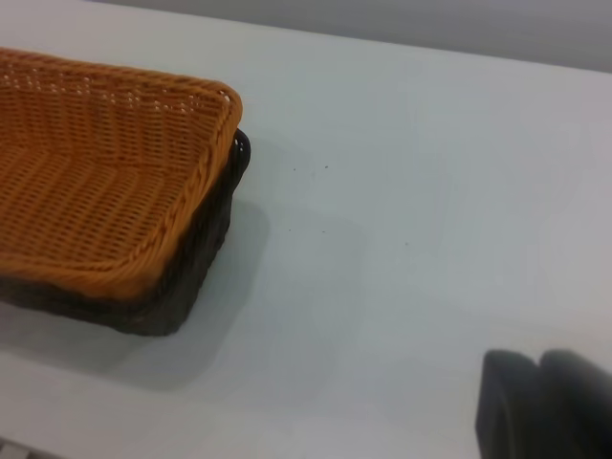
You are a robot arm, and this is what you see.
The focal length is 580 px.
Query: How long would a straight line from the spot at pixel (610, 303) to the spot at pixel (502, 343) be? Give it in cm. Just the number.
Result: 9
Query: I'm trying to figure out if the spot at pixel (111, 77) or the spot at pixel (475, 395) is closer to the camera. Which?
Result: spot at pixel (475, 395)
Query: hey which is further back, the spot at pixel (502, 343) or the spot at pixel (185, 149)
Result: spot at pixel (185, 149)
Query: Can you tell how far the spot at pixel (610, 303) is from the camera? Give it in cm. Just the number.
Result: 42
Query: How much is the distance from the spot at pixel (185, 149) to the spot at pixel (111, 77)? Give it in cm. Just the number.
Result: 8
